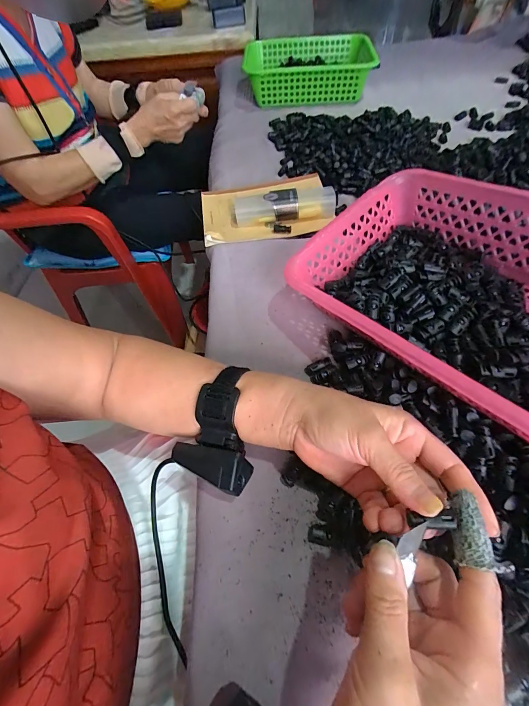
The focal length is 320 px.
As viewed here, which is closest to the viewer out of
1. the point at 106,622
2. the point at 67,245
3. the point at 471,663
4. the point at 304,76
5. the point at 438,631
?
the point at 471,663

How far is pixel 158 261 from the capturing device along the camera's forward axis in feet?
2.547

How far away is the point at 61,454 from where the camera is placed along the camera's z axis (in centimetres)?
21.6

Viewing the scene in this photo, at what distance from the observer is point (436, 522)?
0.617 feet

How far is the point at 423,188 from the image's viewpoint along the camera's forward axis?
0.373 m

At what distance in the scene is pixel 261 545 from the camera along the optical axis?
0.267 metres

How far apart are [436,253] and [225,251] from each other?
0.908 ft

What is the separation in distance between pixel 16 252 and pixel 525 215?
3.329 ft

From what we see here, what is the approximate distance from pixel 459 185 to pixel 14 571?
1.605 ft

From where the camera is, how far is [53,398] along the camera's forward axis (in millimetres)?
255

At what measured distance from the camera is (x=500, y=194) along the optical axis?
12.60 inches

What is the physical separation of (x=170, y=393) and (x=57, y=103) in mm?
654

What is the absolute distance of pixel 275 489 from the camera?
0.949 ft

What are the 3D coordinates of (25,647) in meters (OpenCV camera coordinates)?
(-0.118, 0.146, 0.157)

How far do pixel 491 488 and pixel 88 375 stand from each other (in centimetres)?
35.4

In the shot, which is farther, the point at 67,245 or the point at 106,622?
the point at 67,245

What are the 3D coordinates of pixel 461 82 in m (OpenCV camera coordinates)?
(0.458, -0.630, 0.737)

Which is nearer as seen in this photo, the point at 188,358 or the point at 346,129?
the point at 188,358

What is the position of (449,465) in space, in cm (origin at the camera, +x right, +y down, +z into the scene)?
(12.9, 7.8, 22.0)

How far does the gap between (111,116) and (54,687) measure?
1.041m

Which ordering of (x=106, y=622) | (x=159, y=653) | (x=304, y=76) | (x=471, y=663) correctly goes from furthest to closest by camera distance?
(x=304, y=76) > (x=159, y=653) > (x=106, y=622) > (x=471, y=663)

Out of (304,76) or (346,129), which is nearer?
(346,129)

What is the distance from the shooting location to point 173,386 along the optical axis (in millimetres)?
289
